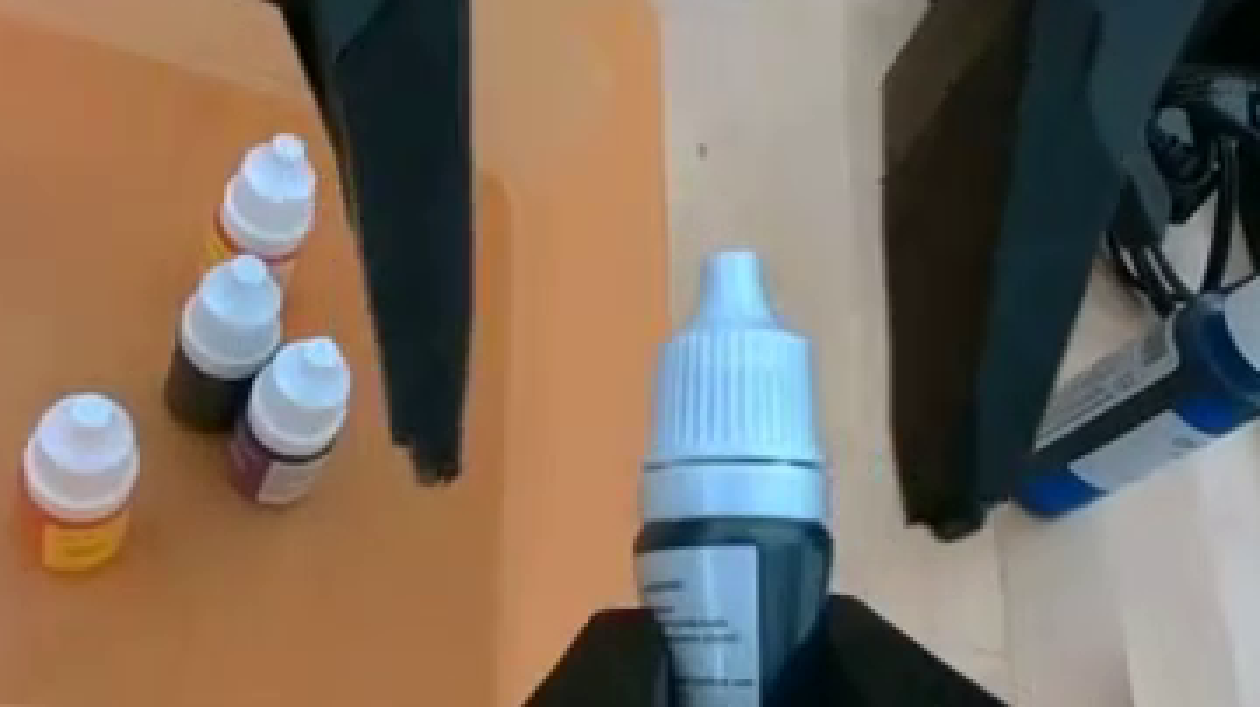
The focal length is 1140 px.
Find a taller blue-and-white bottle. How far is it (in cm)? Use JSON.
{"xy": [1195, 383], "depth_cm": 28.4}
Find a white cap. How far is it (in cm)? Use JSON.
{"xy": [82, 456], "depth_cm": 18.0}
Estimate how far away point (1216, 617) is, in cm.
35.9
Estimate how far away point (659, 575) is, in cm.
9.8
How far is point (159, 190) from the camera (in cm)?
25.5
